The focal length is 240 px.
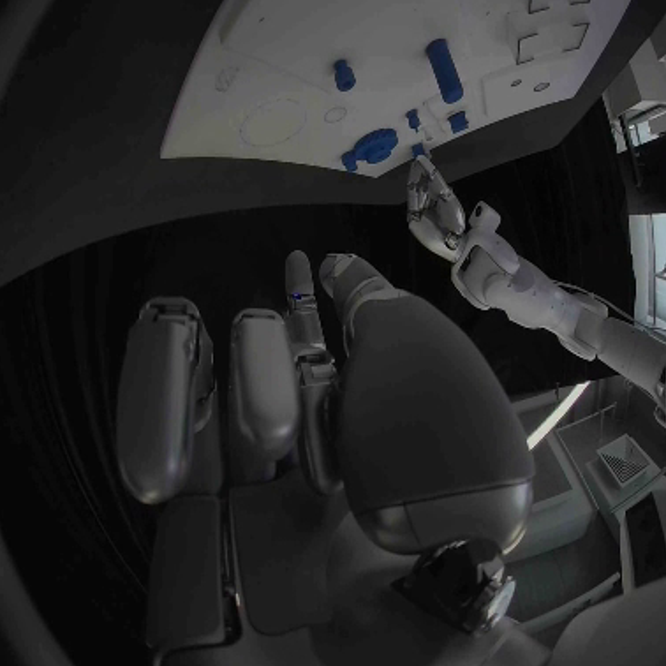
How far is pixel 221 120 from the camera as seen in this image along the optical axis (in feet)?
0.474

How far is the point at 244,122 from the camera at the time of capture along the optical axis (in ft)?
0.520

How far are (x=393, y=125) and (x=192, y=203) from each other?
10.66 inches

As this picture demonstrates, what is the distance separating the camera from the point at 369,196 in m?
0.575

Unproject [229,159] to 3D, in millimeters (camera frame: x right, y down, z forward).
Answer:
(-112, -145, 211)

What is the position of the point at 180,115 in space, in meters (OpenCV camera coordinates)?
(-0.111, -0.120, 0.119)

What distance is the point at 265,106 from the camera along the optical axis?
0.150 meters

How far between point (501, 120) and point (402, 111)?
220 millimetres

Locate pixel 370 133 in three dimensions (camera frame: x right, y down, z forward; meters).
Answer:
(0.044, -0.198, 0.248)

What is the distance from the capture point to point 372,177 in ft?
1.427

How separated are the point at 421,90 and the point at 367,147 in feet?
0.301

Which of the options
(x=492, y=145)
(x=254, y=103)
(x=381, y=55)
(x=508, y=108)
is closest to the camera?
(x=381, y=55)

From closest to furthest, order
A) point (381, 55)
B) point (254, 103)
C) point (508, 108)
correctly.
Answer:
point (381, 55) < point (254, 103) < point (508, 108)

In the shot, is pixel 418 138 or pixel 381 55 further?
pixel 418 138

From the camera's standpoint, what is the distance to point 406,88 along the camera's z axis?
17.4cm

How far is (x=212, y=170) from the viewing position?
0.708 feet

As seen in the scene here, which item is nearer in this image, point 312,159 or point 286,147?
point 286,147

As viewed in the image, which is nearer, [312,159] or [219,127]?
[219,127]

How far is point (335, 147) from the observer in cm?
25.9

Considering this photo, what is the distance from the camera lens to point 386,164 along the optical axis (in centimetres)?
37.3

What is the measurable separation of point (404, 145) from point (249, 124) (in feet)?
0.823

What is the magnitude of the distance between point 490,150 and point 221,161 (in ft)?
1.862

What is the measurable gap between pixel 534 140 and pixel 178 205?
73.2 centimetres
